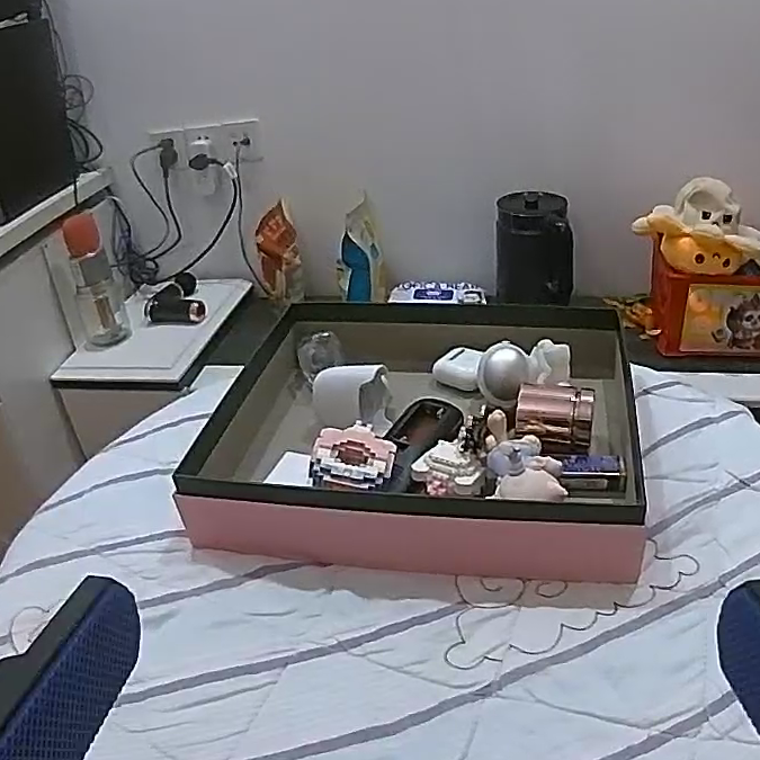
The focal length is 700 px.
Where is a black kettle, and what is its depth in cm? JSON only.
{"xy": [533, 249], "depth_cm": 118.9}
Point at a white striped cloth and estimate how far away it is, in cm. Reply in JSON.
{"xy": [425, 743], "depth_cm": 30.2}
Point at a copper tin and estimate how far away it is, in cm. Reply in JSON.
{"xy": [552, 414], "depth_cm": 45.0}
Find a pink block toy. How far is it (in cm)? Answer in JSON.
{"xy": [350, 457], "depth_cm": 43.8}
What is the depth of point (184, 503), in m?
0.409
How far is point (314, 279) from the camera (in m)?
1.441
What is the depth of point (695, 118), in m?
1.158
